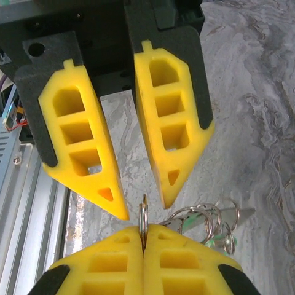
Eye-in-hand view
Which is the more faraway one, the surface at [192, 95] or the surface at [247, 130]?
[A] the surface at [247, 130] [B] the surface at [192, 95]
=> A
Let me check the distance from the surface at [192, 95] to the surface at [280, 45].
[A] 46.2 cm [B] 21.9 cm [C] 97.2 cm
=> A
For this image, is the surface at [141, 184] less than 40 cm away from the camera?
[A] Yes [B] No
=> A
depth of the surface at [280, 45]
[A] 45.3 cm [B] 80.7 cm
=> A
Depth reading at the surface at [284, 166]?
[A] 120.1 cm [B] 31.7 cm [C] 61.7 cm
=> B
